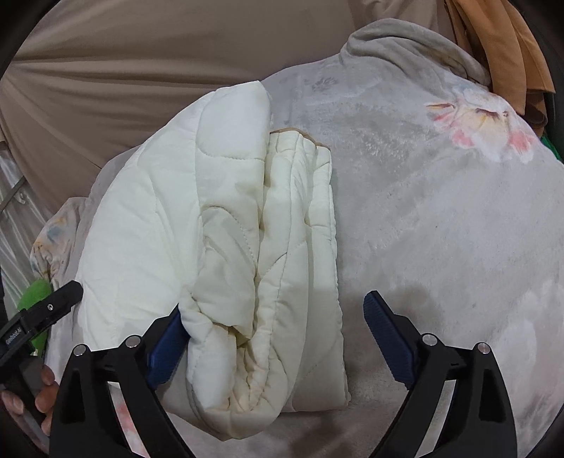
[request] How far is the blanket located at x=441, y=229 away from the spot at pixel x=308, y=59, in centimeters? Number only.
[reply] 55.6
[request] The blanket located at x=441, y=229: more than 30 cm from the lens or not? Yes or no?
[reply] No
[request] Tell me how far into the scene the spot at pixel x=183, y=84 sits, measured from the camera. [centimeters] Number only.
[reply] 43.5
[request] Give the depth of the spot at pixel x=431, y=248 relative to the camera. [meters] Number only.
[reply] 0.139
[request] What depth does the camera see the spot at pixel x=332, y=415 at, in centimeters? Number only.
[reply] 9.7
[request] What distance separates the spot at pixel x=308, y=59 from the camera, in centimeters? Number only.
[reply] 43.6
